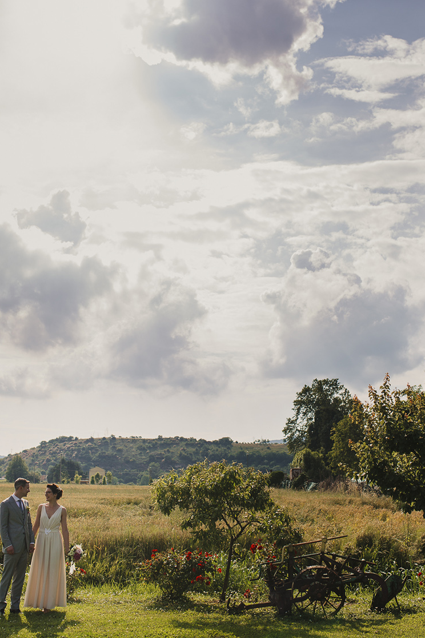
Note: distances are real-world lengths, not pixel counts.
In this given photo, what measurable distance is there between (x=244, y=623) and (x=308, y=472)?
1442 inches

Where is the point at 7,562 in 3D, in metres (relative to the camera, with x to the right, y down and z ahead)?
(-3.75, 4.45, 10.09)

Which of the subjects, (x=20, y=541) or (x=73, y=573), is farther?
(x=73, y=573)

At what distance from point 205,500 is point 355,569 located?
121 inches

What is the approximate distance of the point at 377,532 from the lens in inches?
669

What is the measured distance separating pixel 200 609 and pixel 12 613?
3469 millimetres

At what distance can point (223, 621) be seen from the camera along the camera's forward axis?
32.6ft

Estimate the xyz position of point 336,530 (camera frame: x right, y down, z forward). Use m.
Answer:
(3.75, 6.47, 17.34)

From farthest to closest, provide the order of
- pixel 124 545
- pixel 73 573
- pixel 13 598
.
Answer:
pixel 124 545 → pixel 73 573 → pixel 13 598

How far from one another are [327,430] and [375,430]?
4244cm

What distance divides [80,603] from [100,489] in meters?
51.3

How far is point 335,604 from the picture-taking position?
11.8 meters

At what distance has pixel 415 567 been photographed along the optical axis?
15.5 m

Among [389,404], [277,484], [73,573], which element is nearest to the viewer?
[389,404]

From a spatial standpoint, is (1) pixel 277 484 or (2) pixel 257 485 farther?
(1) pixel 277 484

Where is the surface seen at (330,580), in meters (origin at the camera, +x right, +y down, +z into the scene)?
(2.15, 4.79, 10.50)

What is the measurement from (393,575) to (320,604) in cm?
171

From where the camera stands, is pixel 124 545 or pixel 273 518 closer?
pixel 273 518

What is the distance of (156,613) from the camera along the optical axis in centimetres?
1033

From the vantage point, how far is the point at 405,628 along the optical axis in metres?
9.37

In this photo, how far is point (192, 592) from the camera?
12778mm

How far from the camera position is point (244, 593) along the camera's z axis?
38.4ft

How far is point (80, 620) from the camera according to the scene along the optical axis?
31.3 feet
